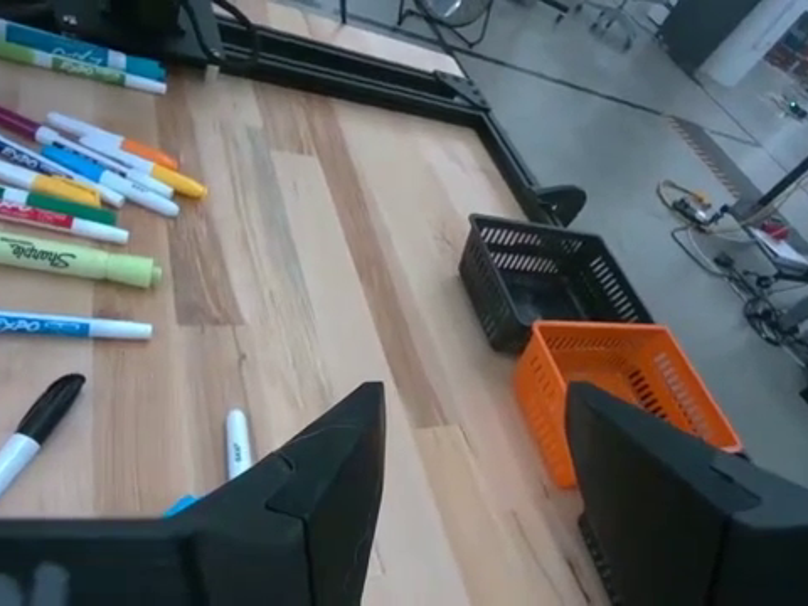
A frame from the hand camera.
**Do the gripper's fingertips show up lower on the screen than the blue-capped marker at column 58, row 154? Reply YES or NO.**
YES.

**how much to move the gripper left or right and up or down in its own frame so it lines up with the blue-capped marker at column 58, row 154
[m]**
The alignment correction needed for the blue-capped marker at column 58, row 154 in the gripper frame is 0.250 meters left and 0.024 meters up.

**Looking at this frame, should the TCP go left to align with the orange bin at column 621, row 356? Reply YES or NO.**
NO

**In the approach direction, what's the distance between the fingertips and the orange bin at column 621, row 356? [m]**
Depth-wise, along the approach, the orange bin at column 621, row 356 lies in front of the fingers by 0.325 meters.

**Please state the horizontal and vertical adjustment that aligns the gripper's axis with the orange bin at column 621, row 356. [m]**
To center the orange bin at column 621, row 356 on the tool axis, the gripper moves 0.157 meters right and 0.148 meters down.

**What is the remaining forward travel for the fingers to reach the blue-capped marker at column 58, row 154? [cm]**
The fingertips would come level with the blue-capped marker at column 58, row 154 after a forward move of 26.8 centimeters.

